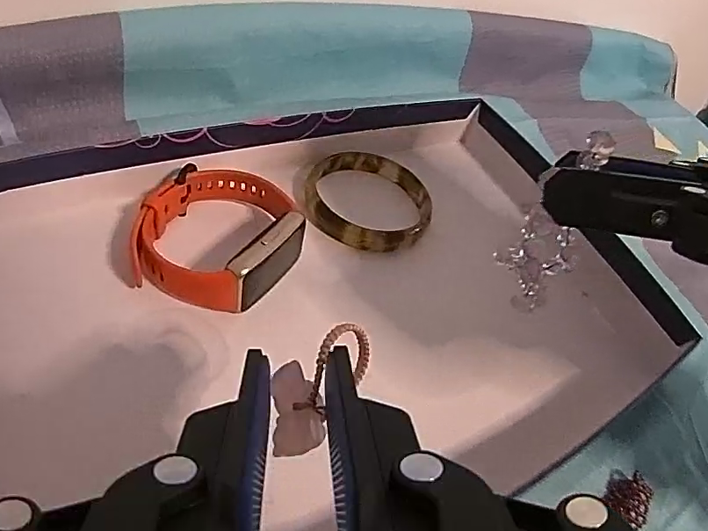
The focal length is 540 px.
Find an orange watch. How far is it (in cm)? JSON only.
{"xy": [232, 289], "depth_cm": 19.1}
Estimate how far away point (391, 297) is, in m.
0.22
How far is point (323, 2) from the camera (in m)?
0.33
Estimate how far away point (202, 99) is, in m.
0.31
